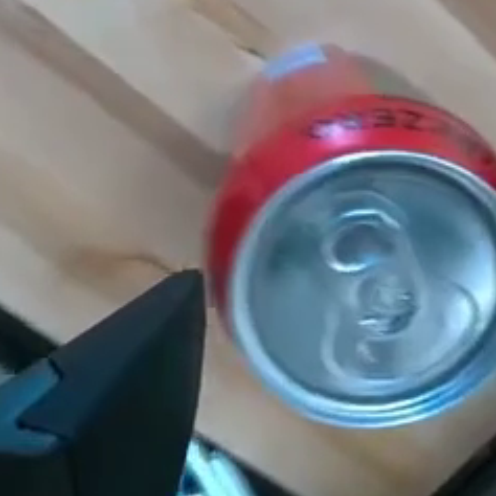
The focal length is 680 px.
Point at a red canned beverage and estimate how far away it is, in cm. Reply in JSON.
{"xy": [369, 287], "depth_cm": 12.1}
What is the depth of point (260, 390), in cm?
26.8
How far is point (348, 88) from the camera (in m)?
0.148
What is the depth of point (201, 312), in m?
0.099
